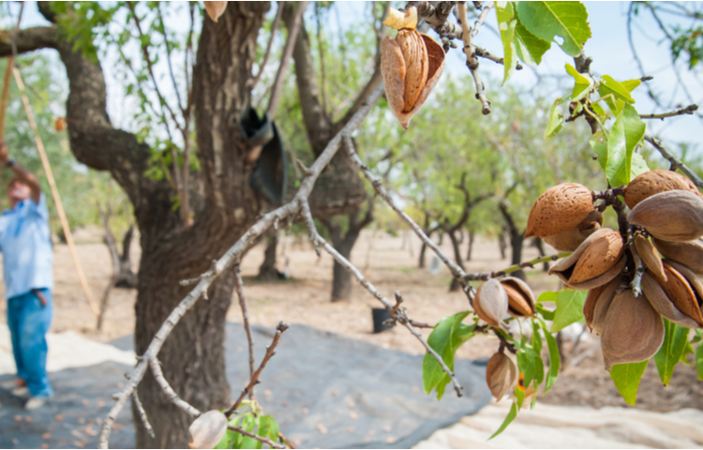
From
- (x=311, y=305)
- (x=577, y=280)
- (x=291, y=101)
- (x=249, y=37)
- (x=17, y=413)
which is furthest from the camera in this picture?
(x=311, y=305)

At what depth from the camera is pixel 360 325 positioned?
28.6 ft

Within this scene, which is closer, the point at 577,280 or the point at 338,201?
the point at 577,280

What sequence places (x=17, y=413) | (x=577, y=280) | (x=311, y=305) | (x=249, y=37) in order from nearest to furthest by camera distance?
(x=577, y=280), (x=249, y=37), (x=17, y=413), (x=311, y=305)

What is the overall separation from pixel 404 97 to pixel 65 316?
9659mm

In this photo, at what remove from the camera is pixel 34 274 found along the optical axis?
449cm

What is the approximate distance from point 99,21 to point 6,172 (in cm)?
1020

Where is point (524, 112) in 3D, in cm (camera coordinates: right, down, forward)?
(403, -261, 1006)

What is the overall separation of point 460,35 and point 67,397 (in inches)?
223

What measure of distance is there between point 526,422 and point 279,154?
320 cm

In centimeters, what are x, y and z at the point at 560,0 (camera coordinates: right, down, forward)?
(27, -29, 56)

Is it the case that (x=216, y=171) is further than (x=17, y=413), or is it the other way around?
(x=17, y=413)

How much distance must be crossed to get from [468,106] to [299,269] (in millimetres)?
9743

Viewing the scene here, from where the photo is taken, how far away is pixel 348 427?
4164 mm

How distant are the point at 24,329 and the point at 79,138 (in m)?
2.44

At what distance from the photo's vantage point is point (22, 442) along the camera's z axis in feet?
12.4

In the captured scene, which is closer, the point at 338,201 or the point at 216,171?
the point at 216,171

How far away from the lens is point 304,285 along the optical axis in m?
13.3

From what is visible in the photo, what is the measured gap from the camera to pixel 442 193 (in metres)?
13.2

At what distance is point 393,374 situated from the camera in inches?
214

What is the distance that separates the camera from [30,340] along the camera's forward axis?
443 cm

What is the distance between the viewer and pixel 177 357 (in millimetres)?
2824

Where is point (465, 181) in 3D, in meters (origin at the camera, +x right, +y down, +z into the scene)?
(3.30, -1.26, 12.54)
